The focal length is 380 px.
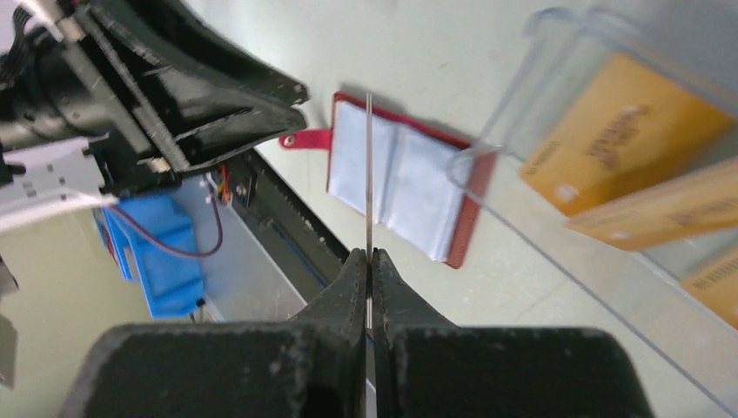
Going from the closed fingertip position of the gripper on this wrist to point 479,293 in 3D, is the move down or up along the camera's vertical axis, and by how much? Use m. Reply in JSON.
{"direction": "down", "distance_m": 0.049}

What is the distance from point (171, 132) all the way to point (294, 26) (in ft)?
0.63

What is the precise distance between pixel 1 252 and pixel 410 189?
142.8 centimetres

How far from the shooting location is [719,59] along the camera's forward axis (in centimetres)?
16.5

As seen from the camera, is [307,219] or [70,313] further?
[70,313]

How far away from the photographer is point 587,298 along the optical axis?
241 millimetres

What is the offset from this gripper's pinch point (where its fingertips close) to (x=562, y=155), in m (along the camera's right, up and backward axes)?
(0.104, 0.047, -0.053)

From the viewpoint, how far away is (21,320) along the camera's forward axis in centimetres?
125.9

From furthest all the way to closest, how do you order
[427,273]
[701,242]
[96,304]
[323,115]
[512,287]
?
1. [96,304]
2. [323,115]
3. [427,273]
4. [512,287]
5. [701,242]

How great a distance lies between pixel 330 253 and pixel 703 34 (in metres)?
0.35

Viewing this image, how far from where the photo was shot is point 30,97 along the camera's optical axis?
0.687 feet

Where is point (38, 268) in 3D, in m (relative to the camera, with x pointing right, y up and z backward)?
(-1.096, -0.190, -1.217)

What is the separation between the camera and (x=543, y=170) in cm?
21.3

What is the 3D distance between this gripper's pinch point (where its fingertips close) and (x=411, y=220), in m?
0.17

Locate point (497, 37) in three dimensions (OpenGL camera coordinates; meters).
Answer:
(0.077, 0.106, -0.227)

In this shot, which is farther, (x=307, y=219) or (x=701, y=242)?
(x=307, y=219)

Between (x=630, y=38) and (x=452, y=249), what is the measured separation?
17.7 cm

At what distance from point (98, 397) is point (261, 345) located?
0.01 metres

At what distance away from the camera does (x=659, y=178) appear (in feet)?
0.58

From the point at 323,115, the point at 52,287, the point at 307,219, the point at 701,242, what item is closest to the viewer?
the point at 701,242

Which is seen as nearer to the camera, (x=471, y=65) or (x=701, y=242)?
(x=701, y=242)

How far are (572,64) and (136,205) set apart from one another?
74.7 cm

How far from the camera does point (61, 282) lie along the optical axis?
1.28 metres

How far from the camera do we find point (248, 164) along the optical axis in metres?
0.49

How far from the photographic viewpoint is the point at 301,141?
0.38 m

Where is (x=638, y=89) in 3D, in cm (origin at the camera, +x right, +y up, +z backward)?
(12.2, 5.6, -17.0)

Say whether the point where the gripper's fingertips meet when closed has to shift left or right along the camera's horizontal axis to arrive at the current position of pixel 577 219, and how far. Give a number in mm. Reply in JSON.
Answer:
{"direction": "right", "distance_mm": 102}
